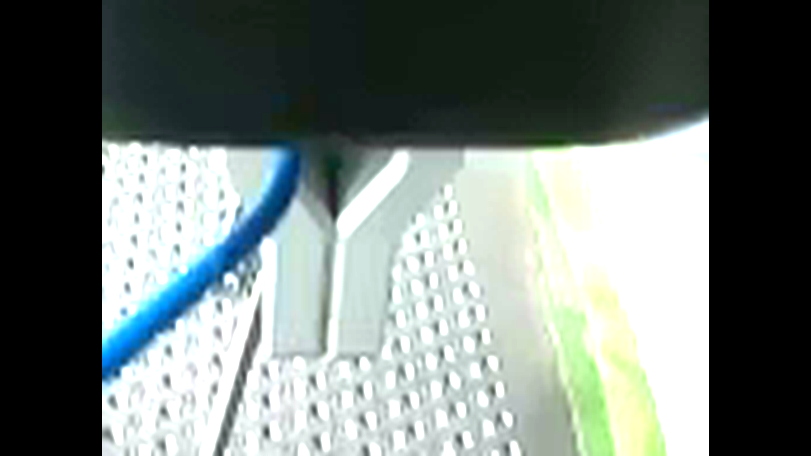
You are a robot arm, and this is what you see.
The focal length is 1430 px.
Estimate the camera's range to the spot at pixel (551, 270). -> 72.9 cm
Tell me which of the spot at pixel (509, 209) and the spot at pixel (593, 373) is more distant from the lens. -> the spot at pixel (509, 209)
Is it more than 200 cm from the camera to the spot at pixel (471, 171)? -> no
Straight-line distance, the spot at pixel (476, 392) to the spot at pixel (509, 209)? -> 18.4 cm
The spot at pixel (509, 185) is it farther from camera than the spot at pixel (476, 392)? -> yes
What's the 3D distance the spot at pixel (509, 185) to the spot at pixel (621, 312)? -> 12.0 cm
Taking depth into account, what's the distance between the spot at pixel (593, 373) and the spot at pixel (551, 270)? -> 8.6 cm
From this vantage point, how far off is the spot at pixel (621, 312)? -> 71.4 cm
